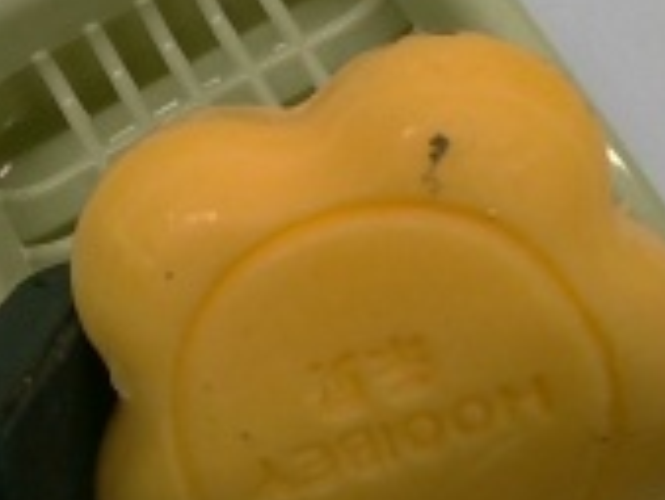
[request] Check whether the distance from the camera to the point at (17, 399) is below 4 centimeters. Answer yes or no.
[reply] no
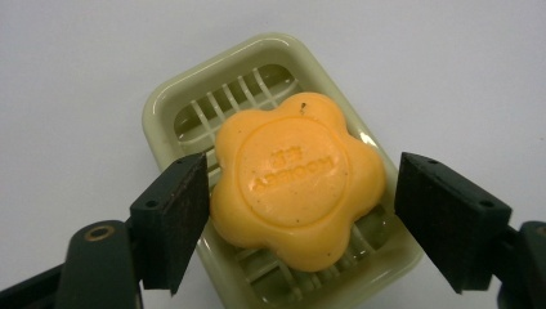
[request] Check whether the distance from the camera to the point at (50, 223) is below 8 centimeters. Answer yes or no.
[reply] no
